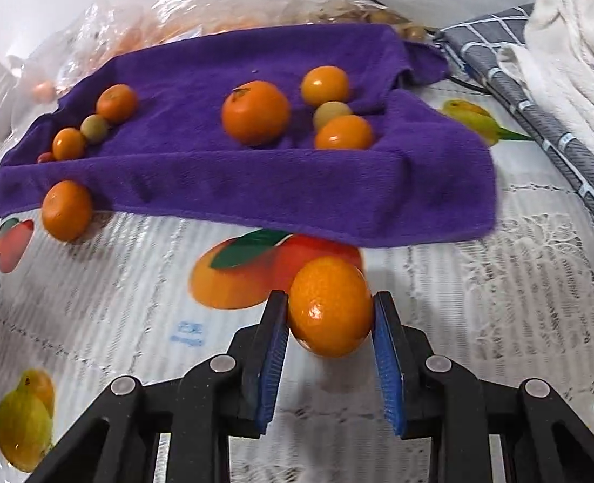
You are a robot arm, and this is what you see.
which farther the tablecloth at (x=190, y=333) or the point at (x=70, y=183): point at (x=70, y=183)
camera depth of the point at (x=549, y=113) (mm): 158
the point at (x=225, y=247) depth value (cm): 16.8
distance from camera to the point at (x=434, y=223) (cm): 14.7
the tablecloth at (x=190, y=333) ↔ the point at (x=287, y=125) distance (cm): 14.7
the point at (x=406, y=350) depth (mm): 84
